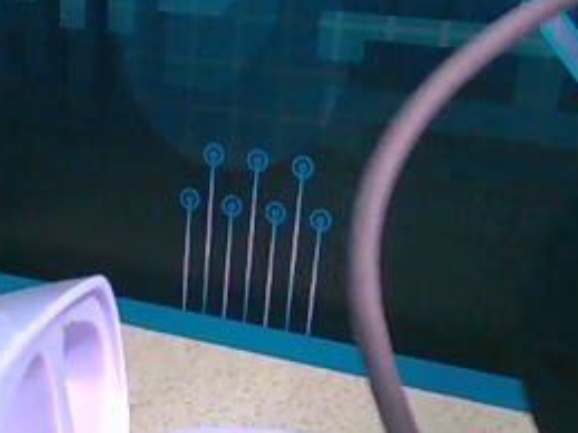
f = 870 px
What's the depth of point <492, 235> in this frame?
Approx. 648 mm
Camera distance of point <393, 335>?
Approx. 689 mm
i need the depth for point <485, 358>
Approx. 670 mm
